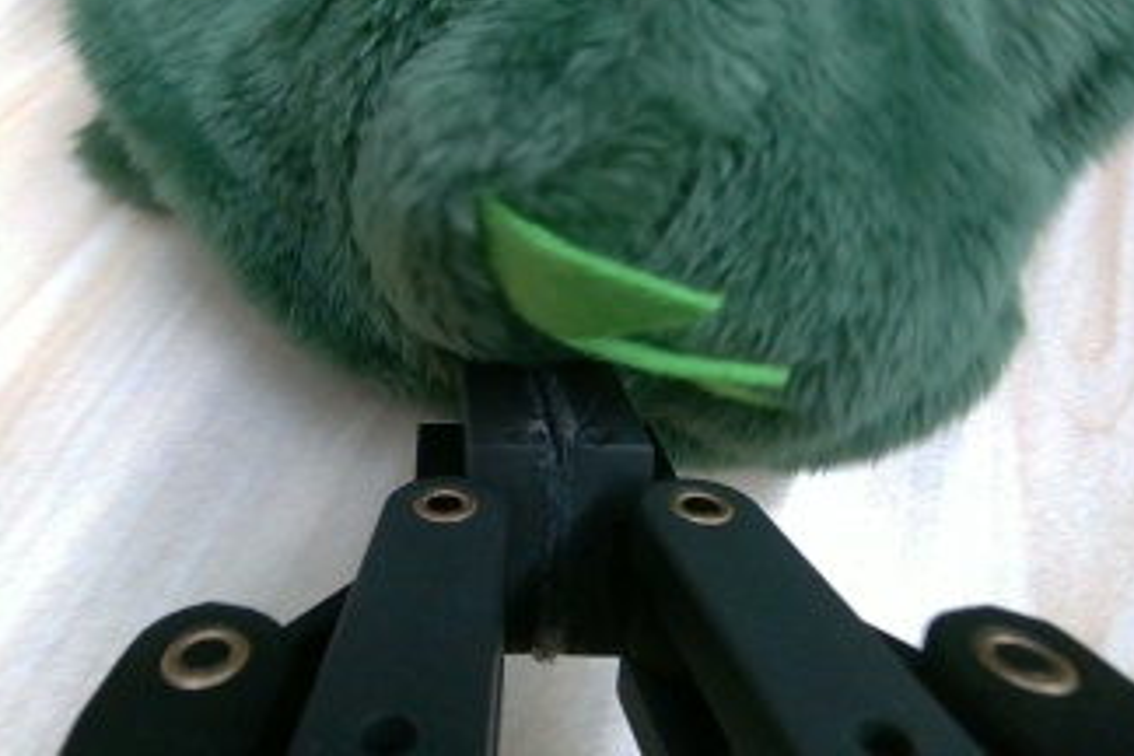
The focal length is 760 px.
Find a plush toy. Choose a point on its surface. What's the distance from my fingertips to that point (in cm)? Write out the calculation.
Where the fingertips would meet: at (523, 386), depth ≈ 11.4 cm
Plush toy: at (684, 148), depth ≈ 8.6 cm
Forward = object depth - fingertip depth = 8.6 - 11.4 = -2.8 cm
Right of the fingertips ≈ 1.6 cm
Down from the fingertips ≈ -2.9 cm
Total distance = √(forward² + right² + down²) = √((-2.8)² + 1.6² + (-2.9)²) = 4.3 cm
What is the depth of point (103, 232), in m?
0.126
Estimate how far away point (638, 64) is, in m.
0.086
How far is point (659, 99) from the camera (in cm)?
8.6
